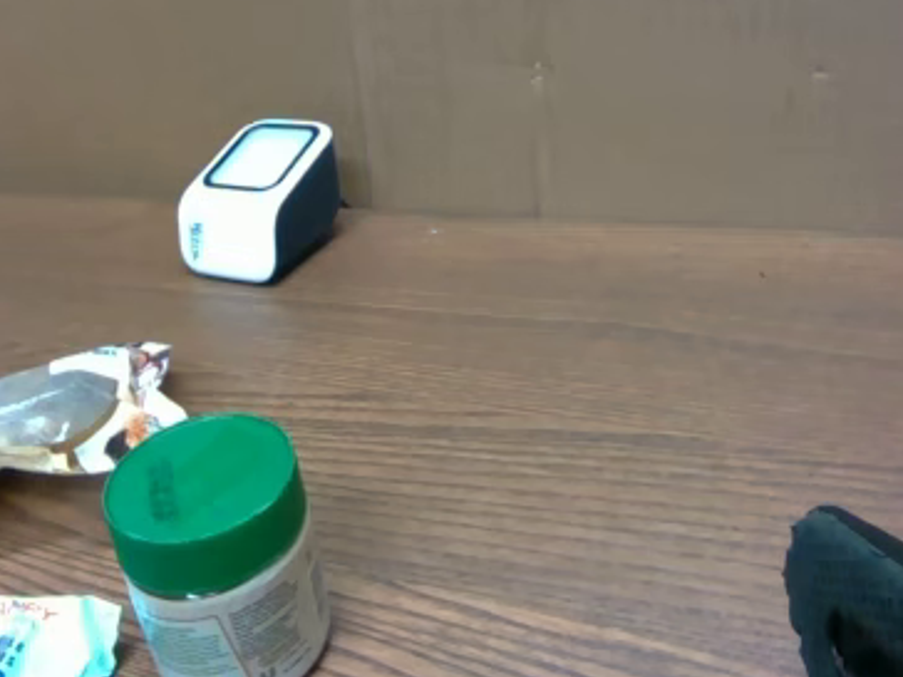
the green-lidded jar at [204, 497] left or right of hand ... Left
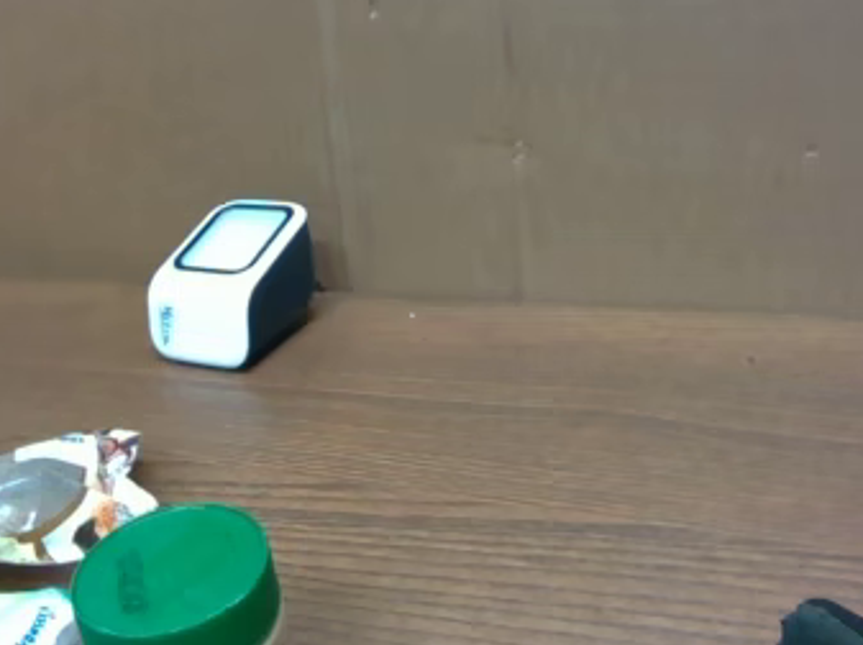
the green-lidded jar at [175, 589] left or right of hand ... Left
